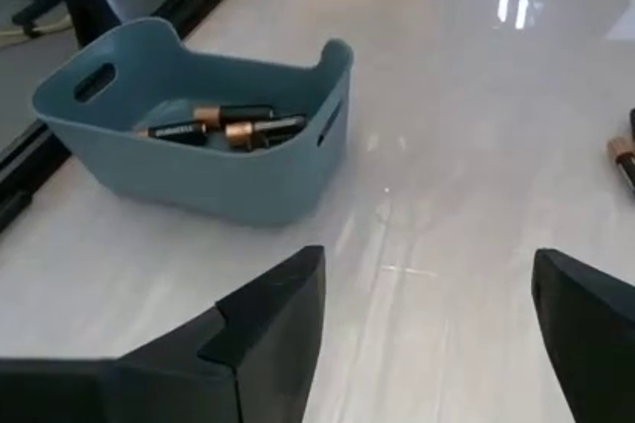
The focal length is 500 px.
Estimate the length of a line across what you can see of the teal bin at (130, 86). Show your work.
Real span ≈ 16.1 cm
Edges: (33, 101), (345, 138)
Span in pixels = √((345 - 33)² + (138 - 101)²) = 314 px
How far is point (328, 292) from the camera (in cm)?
22.7
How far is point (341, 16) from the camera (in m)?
0.413
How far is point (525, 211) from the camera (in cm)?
25.3
